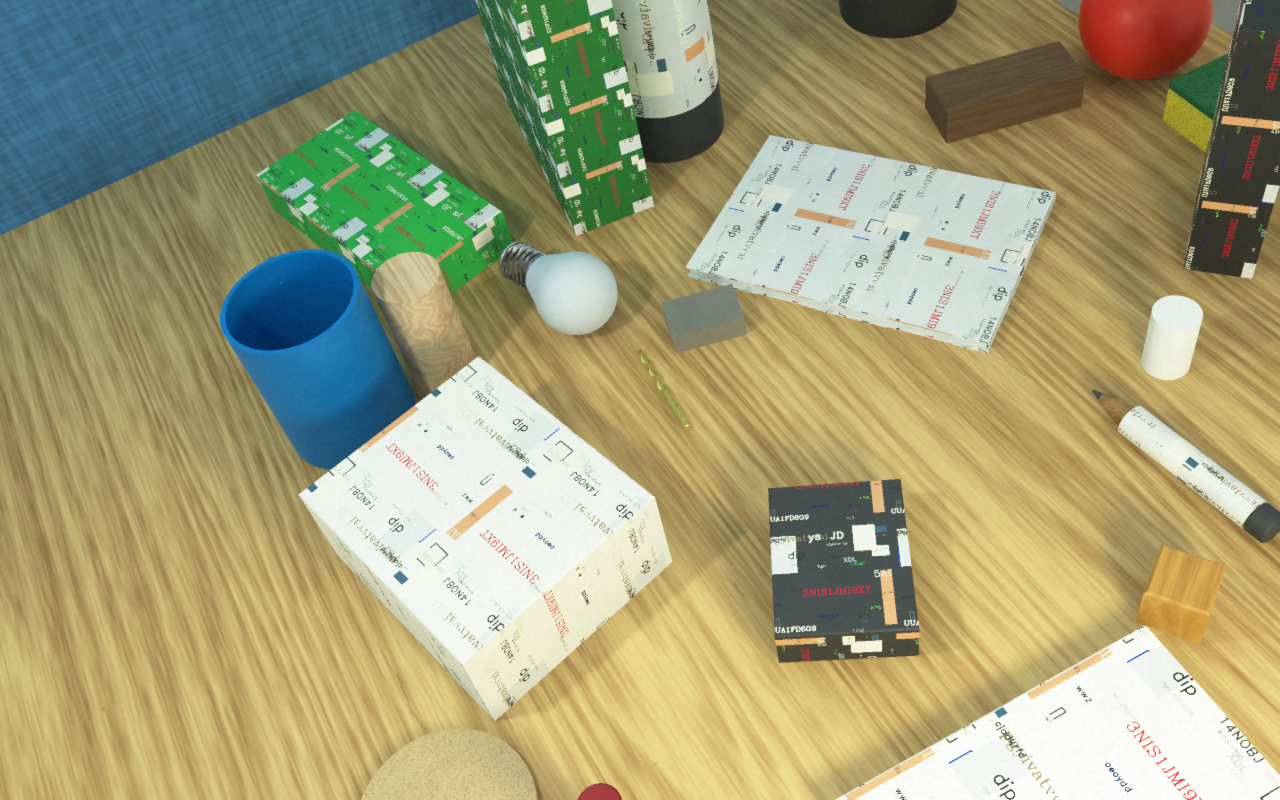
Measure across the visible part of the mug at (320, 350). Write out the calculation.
True size ≈ 7.7 cm
Edges: (258, 389), (376, 316)
Apparent size = √((376 − 258)² + (389 − 316)²) = 139 px
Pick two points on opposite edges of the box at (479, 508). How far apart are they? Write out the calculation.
True size ≈ 15.8 cm
Edges: (399, 418), (591, 632)
Apparent size = √((591 − 399)² + (632 − 418)²) = 288 px
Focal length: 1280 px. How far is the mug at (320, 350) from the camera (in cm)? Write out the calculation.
Distance = focal length × true size / apparent size = 1280 × 7.7 / 139 = 70.9 cm
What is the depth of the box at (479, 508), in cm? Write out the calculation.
Distance = focal length × true size / apparent size = 1280 × 15.8 / 288 = 70.2 cm
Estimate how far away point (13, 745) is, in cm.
68.6
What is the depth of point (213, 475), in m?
0.783
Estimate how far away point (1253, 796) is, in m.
0.552
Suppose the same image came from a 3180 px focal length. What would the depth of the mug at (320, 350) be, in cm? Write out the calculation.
Distance = focal length × true size / apparent size = 3180 × 7.7 / 139 = 176.2 cm
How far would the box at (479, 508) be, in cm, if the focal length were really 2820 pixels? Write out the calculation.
Distance = focal length × true size / apparent size = 2820 × 15.8 / 288 = 154.7 cm
